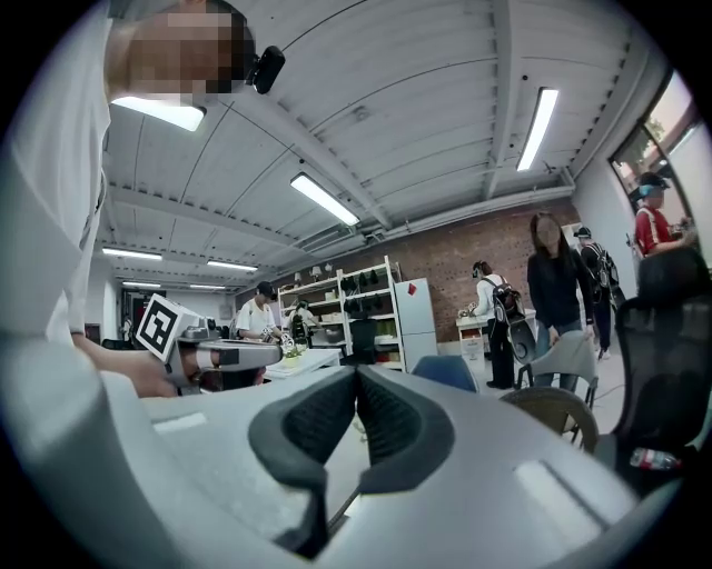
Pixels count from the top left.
<question>In this picture, how far from the camera is the spot at (414,148)?
[1] 1.66 meters [2] 2.75 meters</question>
<answer>1</answer>
<question>Report the depth value at the spot at (236,213).
[1] 1.35 meters [2] 2.27 meters [3] 0.81 meters</question>
<answer>2</answer>
<question>Guess how far the spot at (414,135) is from the lens.
[1] 3.71 meters [2] 1.47 meters [3] 2.33 meters [4] 5.89 meters</question>
<answer>2</answer>
<question>Give the 3D distance separating the spot at (414,135) and the spot at (295,365).
[1] 5.53 meters [2] 2.62 meters [3] 11.63 meters [4] 1.25 meters</question>
<answer>2</answer>
<question>So how far away from us is the spot at (292,193) in this picture?
[1] 7.03 meters [2] 3.92 meters [3] 2.18 meters</question>
<answer>3</answer>
